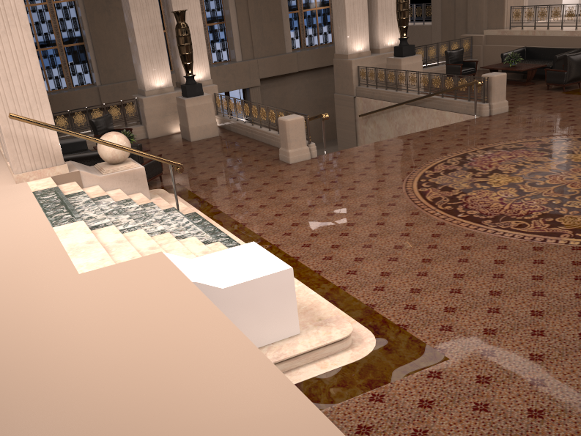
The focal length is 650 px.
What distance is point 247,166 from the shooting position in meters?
12.4

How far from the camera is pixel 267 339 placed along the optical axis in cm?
569

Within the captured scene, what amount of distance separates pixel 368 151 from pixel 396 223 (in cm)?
403

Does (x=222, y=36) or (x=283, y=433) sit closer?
(x=283, y=433)

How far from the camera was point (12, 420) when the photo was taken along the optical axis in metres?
3.56

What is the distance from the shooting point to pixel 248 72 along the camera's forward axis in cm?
2386

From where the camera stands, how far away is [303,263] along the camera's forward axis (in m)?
7.74

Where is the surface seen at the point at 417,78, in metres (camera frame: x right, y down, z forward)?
(3.33, -3.64, 17.59)

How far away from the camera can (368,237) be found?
8.30 metres

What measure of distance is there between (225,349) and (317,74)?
2277 cm

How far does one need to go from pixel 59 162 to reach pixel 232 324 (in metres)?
5.79

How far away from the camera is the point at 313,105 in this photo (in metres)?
26.2

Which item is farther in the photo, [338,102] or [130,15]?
[338,102]

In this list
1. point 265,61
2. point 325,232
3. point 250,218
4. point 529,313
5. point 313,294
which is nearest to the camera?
point 529,313

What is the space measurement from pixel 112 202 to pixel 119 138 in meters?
1.54

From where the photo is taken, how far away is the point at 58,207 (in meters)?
7.62

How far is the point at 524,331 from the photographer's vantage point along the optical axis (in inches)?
227

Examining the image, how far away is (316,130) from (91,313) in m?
22.2

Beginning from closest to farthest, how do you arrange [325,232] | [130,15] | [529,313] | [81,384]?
[81,384]
[529,313]
[325,232]
[130,15]

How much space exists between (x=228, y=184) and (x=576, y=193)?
551 cm

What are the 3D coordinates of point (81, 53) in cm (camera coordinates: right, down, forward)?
(-700, -547, 2201)

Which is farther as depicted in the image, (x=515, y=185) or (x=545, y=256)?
(x=515, y=185)

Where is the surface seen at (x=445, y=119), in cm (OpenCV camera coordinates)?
(354, -224, 1520)
